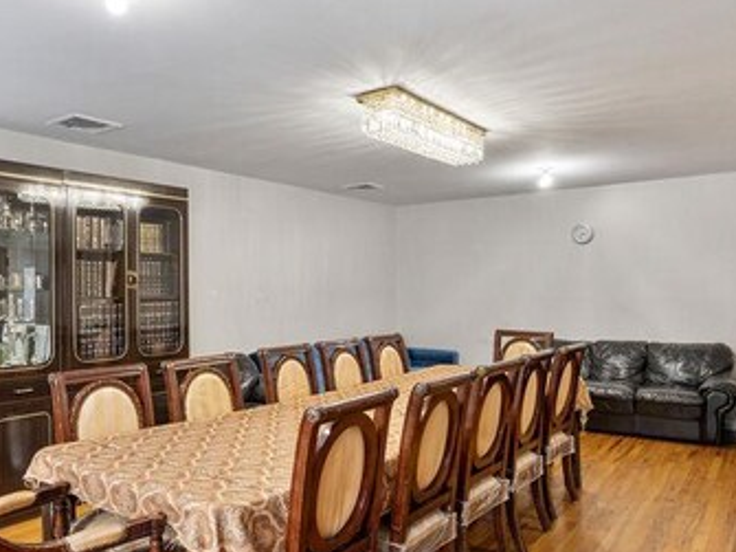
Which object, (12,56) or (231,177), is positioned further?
(231,177)

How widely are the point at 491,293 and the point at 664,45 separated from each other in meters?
4.67

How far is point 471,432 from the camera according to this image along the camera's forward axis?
104 inches

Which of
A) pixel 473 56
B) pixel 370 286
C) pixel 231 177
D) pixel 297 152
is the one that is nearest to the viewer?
pixel 473 56

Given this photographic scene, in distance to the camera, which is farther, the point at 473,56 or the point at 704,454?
the point at 704,454

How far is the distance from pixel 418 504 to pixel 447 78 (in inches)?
75.4

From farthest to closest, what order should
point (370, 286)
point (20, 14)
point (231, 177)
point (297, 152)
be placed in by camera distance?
1. point (370, 286)
2. point (231, 177)
3. point (297, 152)
4. point (20, 14)

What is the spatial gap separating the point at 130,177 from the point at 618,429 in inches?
186

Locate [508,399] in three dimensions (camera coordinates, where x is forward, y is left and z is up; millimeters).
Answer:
(2972, -643, -576)

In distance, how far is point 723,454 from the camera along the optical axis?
17.2 ft

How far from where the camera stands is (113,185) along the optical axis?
4.07 m

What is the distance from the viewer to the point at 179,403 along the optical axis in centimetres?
287

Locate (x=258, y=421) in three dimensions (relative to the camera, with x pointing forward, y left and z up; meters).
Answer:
(2.78, 0.50, -0.65)

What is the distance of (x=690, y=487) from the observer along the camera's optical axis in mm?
4369

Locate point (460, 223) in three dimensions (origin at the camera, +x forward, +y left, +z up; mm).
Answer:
(7477, -1044, 597)

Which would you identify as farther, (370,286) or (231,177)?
(370,286)

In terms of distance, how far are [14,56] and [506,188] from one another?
4.85 metres

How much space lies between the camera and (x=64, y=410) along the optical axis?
2.49 meters

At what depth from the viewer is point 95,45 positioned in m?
2.56

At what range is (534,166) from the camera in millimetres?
5374

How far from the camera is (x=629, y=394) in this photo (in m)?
5.77

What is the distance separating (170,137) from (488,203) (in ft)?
13.5

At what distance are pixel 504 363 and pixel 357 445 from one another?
1.19 meters
